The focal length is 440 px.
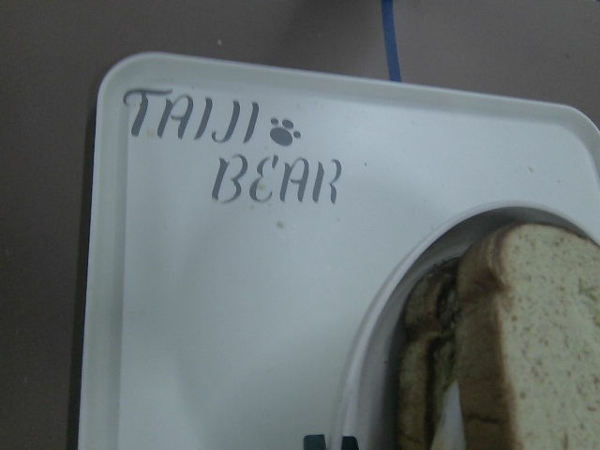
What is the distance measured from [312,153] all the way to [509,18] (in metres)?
0.248

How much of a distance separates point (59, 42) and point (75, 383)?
0.628 ft

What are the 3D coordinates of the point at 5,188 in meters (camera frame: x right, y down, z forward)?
(-0.151, -0.020, 0.221)

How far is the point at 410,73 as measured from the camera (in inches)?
12.94

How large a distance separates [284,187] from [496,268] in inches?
5.72

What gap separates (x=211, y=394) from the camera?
0.217 metres

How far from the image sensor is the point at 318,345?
0.240 meters

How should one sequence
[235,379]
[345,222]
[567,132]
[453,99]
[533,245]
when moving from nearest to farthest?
[533,245] → [235,379] → [345,222] → [453,99] → [567,132]

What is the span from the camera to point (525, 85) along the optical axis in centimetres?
36.3

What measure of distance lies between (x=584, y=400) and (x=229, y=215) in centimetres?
18.4

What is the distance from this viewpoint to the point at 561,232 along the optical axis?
167 millimetres

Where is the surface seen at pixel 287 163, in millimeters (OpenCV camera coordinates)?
(-8, -40, 272)

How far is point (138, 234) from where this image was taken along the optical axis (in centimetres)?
23.3

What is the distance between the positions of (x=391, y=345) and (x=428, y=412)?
0.029 m

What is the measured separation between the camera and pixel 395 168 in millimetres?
295

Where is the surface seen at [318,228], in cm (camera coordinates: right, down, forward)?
(1.1, 0.0, 26.4)

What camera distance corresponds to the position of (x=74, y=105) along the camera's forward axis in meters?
0.245

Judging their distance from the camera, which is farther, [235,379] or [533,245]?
[235,379]

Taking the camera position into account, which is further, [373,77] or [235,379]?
[373,77]

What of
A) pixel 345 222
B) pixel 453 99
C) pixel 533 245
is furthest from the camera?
pixel 453 99

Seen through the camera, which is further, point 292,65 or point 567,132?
point 567,132

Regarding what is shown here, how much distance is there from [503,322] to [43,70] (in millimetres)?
264

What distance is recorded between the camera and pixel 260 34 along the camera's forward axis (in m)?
0.299
